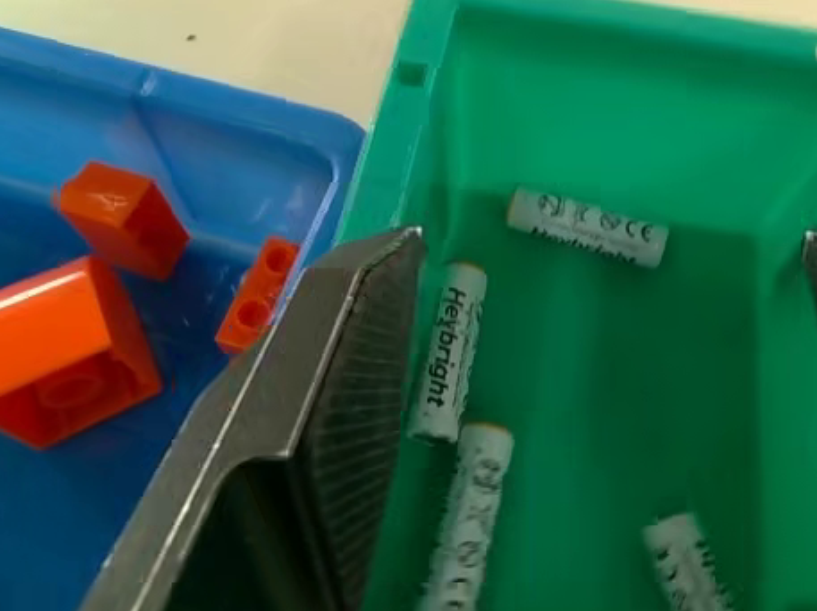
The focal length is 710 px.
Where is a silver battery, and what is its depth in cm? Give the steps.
Position in the image: (440, 399)
Edges: (431, 439), (471, 265)
Size in the image = sqrt((471 - 431)^2 + (439 - 265)^2) = 179 px
Real size: about 4.9 cm
Depth = focal length * real size / size in the image = 710 * 4.9 / 179 = 19.4 cm
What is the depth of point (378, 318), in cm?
7.7
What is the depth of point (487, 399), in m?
0.197
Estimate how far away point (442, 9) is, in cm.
16.7
